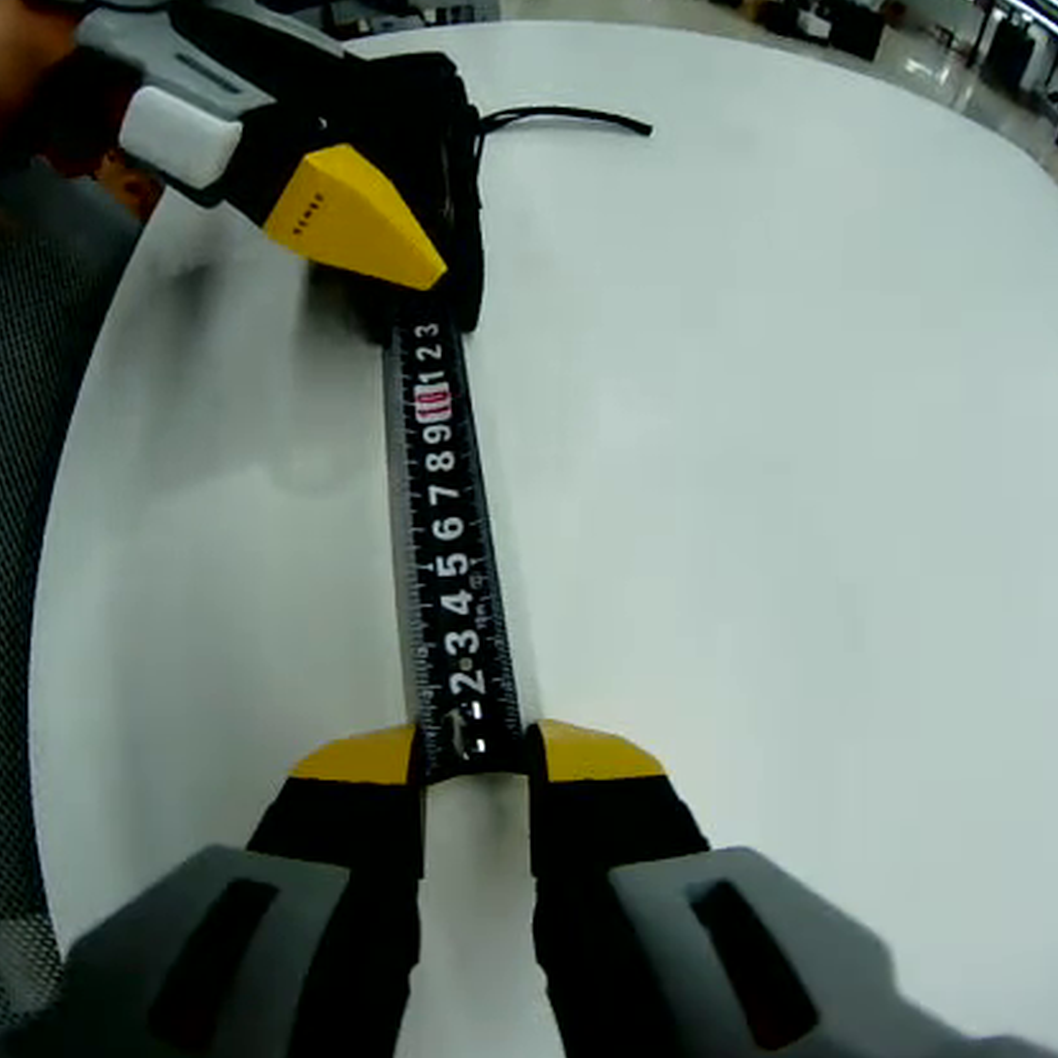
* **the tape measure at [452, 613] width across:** 24 millimetres
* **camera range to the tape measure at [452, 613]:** 125 millimetres
